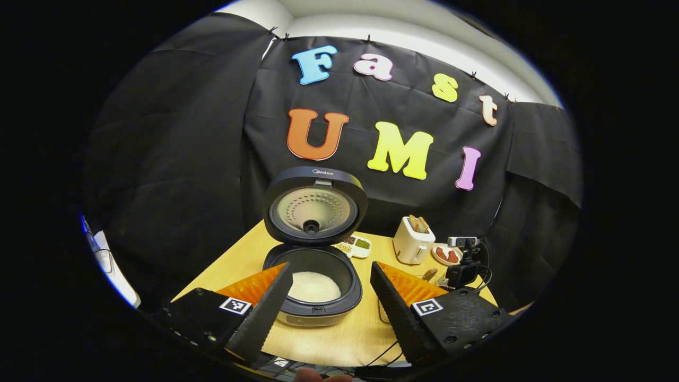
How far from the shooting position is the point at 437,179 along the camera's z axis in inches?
33.23

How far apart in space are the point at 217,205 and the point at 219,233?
195 millimetres

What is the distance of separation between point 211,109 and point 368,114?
784 millimetres

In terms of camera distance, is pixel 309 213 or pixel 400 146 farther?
pixel 400 146

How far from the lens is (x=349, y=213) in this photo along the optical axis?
37.8cm

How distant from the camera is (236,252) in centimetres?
48.0

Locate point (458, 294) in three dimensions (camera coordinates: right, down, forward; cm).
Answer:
(7.0, 6.7, 6.2)

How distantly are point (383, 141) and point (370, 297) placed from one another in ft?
2.572

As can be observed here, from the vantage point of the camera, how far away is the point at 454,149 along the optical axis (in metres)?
0.806

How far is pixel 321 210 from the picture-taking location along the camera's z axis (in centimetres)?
36.8

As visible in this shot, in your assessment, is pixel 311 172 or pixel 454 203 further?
pixel 454 203

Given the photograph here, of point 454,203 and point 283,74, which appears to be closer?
point 283,74

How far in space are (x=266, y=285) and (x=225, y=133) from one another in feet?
2.806

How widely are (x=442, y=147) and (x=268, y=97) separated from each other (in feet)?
3.354

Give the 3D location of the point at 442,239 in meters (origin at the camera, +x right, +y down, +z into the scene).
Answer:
(0.656, 0.328, 0.886)

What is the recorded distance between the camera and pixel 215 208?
0.714m

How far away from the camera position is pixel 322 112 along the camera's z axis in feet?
2.563

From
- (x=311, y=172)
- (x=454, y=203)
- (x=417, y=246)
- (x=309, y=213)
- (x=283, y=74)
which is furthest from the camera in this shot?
(x=454, y=203)

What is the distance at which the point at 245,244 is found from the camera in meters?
0.536

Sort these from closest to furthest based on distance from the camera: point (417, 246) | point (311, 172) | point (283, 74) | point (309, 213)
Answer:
point (311, 172)
point (309, 213)
point (417, 246)
point (283, 74)

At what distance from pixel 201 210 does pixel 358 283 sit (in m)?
0.789

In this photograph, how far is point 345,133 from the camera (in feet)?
2.660

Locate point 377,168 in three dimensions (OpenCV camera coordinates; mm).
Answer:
(202, -145, 853)
